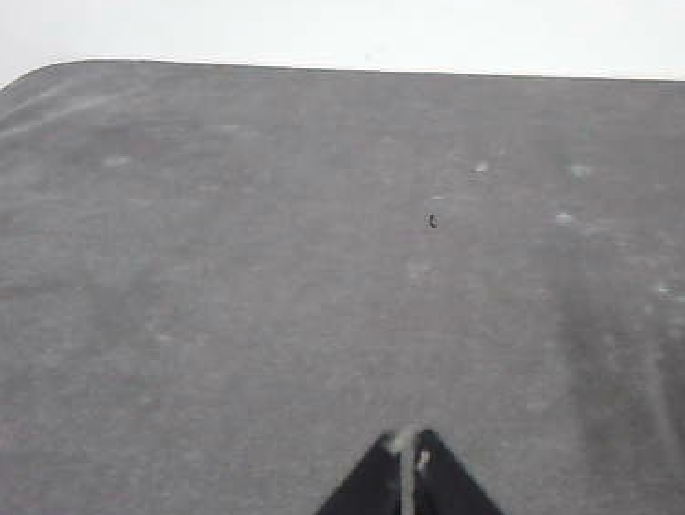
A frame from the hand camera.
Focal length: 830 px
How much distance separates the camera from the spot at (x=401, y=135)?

about 60.0 cm

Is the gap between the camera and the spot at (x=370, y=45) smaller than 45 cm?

no

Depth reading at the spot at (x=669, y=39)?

about 68.0 cm

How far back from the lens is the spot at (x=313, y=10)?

about 71.0 cm

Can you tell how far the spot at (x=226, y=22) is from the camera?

about 72.6 cm

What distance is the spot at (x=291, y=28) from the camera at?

about 72.0 cm

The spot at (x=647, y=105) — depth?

about 64.6 cm

